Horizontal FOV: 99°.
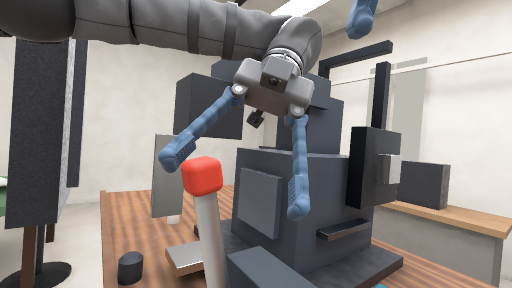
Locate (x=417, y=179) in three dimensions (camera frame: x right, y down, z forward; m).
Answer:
(1.501, 0.330, 2.028)

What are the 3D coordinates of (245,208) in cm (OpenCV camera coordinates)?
(-3.6, 22.1, 74.7)

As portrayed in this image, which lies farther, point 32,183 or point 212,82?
point 32,183

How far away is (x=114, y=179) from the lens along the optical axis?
143.30 inches

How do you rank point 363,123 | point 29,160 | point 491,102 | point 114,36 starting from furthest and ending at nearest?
point 363,123
point 491,102
point 29,160
point 114,36

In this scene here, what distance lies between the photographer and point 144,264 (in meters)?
0.663

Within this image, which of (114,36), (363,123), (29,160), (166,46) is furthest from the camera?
(363,123)

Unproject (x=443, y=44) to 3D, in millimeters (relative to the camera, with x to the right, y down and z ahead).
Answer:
(2285, -1213, 2658)

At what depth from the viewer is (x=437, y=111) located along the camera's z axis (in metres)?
2.670

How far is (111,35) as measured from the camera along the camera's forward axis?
0.910 ft

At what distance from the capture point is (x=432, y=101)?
2.716m

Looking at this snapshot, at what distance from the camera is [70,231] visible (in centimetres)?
245.8

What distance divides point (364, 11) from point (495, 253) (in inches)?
92.26

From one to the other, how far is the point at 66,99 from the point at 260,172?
5.018 feet

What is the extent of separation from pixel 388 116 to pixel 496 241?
184.1cm

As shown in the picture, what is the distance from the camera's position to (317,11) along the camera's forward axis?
3.375 meters

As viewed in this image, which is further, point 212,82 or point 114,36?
point 212,82

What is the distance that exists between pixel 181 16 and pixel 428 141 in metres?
3.328

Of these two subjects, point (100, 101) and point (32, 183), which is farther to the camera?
point (100, 101)

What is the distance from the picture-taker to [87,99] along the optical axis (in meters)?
3.372

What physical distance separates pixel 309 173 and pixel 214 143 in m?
4.202

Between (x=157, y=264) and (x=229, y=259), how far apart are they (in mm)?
505

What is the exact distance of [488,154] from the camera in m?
2.304
